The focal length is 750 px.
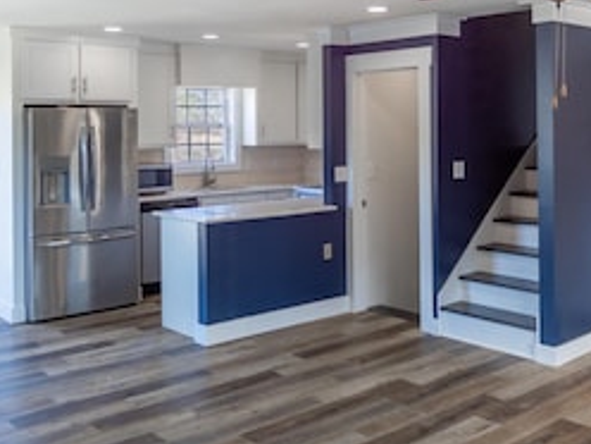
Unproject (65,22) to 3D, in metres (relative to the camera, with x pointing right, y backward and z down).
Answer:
(-1.67, -5.63, -1.48)

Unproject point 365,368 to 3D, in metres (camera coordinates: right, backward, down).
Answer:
(0.46, -4.75, 0.90)

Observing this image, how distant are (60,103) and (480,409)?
13.4 feet

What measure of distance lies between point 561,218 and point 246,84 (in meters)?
3.99

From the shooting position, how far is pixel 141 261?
7023 mm

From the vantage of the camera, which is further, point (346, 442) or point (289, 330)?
point (289, 330)

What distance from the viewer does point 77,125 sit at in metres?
6.22

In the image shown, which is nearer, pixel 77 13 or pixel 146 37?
pixel 77 13

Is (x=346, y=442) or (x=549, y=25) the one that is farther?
(x=549, y=25)

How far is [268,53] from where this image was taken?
785 centimetres

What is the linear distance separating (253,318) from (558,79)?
108 inches

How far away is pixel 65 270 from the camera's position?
20.7 feet

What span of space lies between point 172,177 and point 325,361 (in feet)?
10.6

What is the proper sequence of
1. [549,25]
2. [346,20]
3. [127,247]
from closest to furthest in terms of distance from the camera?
[549,25]
[346,20]
[127,247]

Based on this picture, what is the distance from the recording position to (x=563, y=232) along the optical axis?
463cm

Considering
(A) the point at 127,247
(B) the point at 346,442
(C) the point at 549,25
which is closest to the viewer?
(B) the point at 346,442

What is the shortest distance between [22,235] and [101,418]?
245 centimetres

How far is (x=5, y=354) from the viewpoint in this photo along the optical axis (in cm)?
539

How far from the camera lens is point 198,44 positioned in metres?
7.24

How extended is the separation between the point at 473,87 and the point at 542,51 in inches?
38.5

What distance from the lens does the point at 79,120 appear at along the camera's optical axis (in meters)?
6.23

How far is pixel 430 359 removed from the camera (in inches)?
192

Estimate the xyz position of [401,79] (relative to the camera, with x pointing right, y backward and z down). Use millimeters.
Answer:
(914, -6233, -1215)
